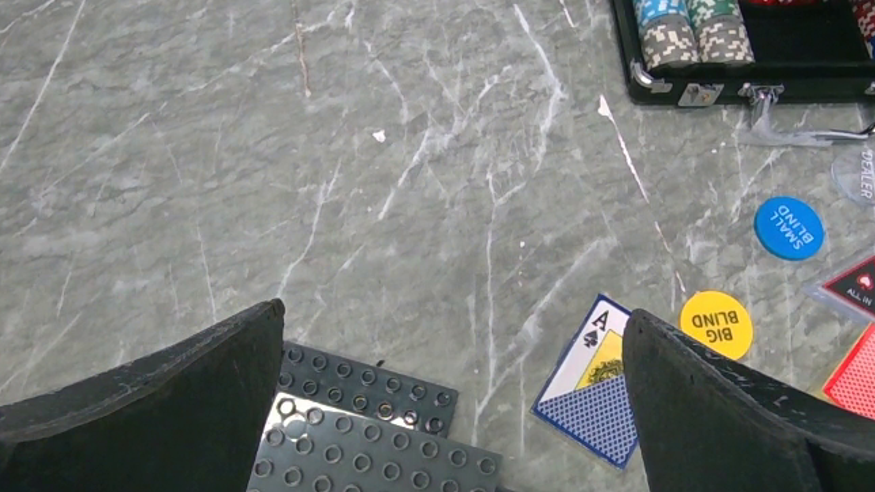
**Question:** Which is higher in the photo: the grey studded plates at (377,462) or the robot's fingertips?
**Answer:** the robot's fingertips

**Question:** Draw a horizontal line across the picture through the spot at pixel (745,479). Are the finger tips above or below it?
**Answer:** above

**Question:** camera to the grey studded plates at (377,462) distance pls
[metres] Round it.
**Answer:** 0.31m

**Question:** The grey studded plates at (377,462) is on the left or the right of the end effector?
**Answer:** left

